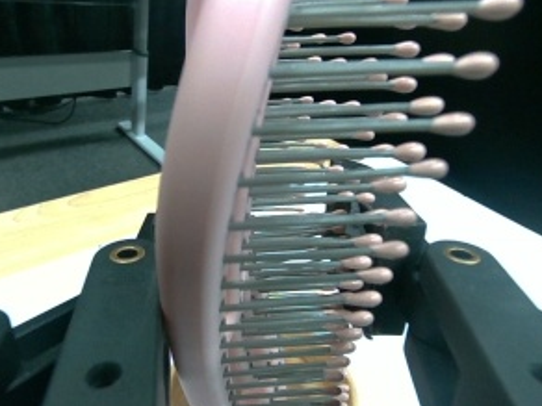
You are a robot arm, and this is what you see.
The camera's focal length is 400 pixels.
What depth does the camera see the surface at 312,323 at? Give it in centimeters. 8.6
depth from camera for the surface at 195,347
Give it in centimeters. 6.6
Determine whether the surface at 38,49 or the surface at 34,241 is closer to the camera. surface at 34,241
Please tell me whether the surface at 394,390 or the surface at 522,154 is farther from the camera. surface at 522,154
